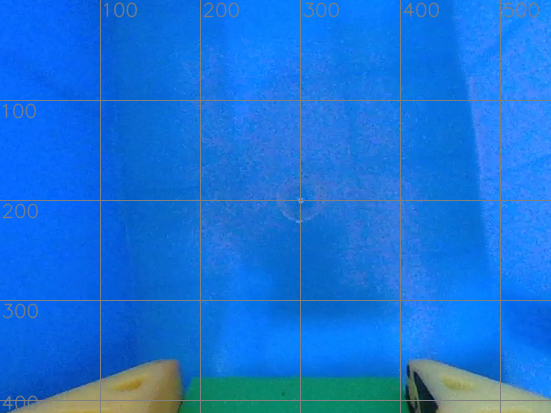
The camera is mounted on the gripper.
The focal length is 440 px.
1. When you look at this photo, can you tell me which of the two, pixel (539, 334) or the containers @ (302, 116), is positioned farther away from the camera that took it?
The containers @ (302, 116)
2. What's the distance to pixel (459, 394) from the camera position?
Approximately 7.1 cm
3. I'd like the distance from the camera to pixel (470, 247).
Approximately 15.0 cm
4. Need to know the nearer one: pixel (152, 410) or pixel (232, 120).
Pixel (152, 410)
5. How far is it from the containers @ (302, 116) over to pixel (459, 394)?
Approximately 10.8 cm
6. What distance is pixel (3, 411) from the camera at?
Approximately 8.7 cm
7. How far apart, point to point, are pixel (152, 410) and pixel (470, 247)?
Approximately 11.8 cm
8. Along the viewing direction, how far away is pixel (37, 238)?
Approximately 10.6 cm
